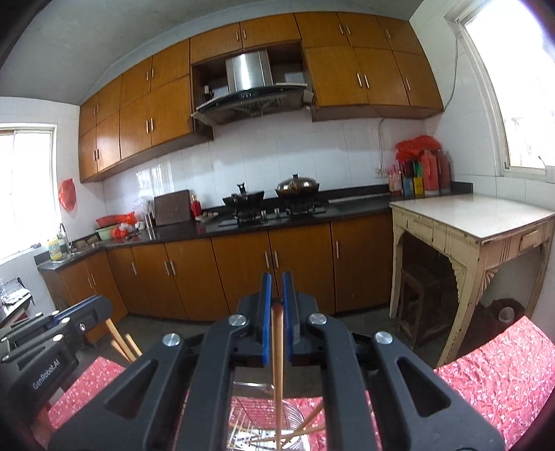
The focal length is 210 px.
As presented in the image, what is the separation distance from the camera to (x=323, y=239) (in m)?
1.25

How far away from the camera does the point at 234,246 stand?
130.1cm

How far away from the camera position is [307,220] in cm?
122.8

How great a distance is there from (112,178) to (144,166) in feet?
1.84

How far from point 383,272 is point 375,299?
218 mm

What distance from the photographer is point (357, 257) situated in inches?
49.39

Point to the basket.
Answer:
[270, 419]

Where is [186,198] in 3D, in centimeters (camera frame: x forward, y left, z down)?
(178.7, 80.9, -25.3)

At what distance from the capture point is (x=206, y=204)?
1.84 meters

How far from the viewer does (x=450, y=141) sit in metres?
1.20

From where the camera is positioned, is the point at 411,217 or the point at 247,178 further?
the point at 247,178

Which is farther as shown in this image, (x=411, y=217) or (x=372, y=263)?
(x=372, y=263)

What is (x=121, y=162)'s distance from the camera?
4.864 feet

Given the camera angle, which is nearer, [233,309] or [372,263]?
[372,263]

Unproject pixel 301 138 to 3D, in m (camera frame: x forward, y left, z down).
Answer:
(1.655, -0.207, -0.730)

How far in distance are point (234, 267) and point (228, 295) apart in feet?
0.77

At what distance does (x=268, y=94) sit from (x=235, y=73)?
0.40 metres

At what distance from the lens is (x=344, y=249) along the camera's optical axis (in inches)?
49.17
